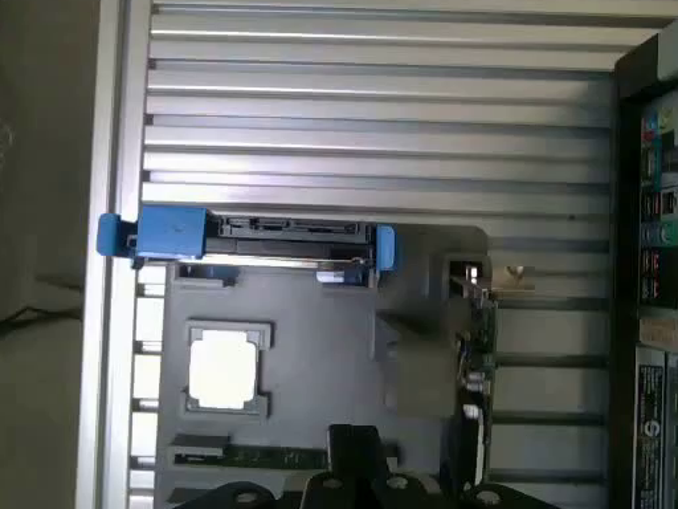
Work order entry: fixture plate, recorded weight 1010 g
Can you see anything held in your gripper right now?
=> No, I can't see anything held in the gripper.
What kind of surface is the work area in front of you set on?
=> It is set on a slotted silver metal table.
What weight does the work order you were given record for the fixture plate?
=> The work order records a weight of 1010 g.
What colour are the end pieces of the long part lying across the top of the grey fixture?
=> Blue
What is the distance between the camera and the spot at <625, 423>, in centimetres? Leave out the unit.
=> 34.9
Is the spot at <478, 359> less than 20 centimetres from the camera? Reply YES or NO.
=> NO.
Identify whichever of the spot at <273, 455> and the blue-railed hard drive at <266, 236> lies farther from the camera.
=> spot at <273, 455>
